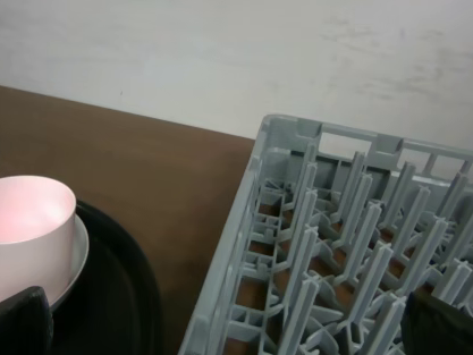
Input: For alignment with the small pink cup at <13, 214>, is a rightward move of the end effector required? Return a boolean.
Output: False
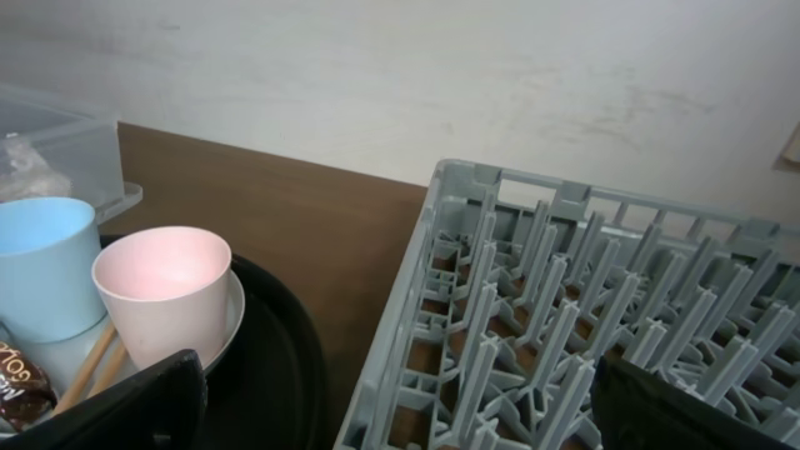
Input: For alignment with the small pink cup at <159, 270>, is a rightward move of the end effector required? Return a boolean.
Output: False
